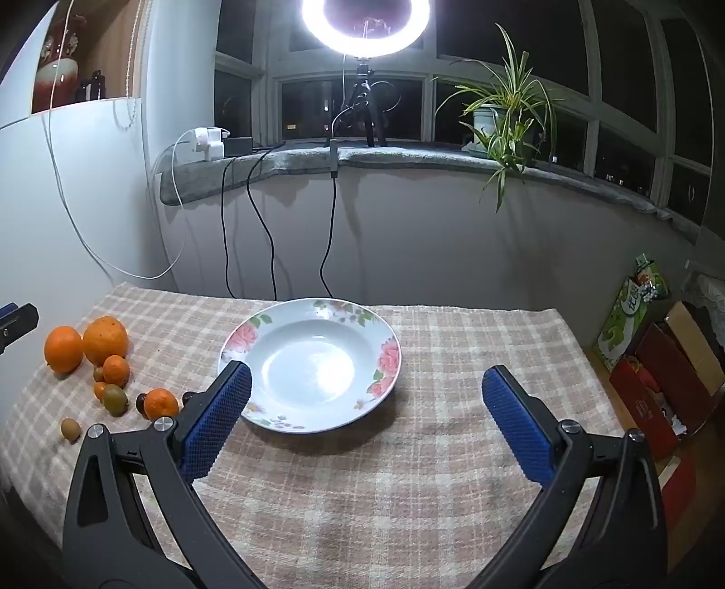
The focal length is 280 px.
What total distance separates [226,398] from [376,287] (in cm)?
49.6

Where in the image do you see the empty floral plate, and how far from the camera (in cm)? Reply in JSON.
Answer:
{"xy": [385, 331], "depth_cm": 28.7}

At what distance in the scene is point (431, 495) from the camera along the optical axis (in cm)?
16.1

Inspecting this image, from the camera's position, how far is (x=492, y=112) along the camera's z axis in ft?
1.36

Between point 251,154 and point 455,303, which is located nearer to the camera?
point 251,154

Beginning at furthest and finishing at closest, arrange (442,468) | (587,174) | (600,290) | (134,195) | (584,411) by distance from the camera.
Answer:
(587,174), (600,290), (134,195), (584,411), (442,468)

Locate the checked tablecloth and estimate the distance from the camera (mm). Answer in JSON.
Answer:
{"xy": [408, 489], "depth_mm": 168}

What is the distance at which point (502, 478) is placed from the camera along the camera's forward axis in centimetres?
16.5

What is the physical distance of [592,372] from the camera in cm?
24.5

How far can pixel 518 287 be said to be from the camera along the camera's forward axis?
1.778ft

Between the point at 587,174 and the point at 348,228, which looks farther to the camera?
the point at 587,174

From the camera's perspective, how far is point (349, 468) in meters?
0.18

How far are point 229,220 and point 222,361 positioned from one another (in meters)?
0.38

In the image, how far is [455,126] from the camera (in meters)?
1.02

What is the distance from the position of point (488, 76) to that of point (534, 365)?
4.027 ft

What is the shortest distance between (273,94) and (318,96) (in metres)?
0.21

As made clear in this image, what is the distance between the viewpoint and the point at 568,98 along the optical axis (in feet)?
2.76

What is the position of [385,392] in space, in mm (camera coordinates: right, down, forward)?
(17, 86, 216)

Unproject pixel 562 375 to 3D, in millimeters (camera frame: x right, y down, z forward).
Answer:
(230, 104, 254)
